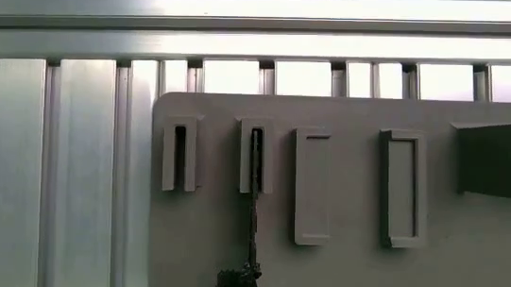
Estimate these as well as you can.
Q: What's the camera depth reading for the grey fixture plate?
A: 0.194 m
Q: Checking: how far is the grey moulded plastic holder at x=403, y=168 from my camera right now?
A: 0.187 m
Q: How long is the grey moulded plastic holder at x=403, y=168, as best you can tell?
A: 0.058 m
